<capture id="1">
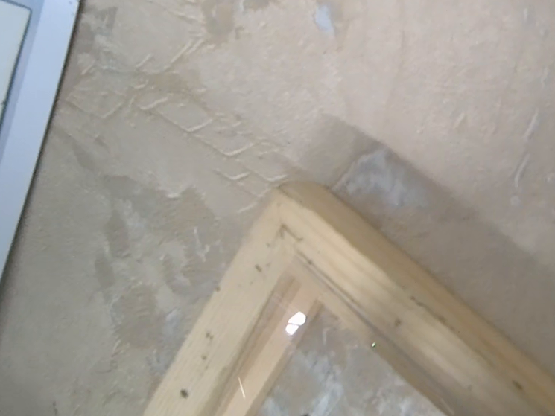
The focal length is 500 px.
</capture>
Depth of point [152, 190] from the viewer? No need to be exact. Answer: 7 inches
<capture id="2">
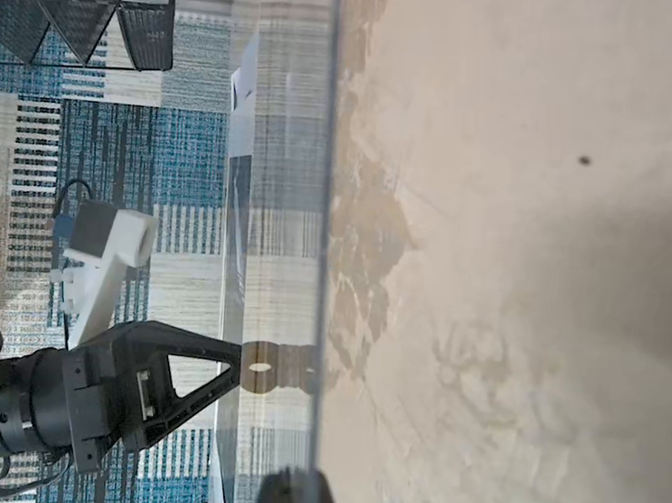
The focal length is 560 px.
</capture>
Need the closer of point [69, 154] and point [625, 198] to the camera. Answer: point [625, 198]
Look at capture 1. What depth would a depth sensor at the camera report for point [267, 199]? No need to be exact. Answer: 6 inches
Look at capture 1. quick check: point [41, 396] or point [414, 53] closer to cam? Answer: point [414, 53]
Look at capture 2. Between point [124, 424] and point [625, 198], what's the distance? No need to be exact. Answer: 13 inches
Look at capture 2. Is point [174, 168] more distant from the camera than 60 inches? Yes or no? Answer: no
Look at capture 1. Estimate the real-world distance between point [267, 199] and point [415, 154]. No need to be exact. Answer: 2 inches
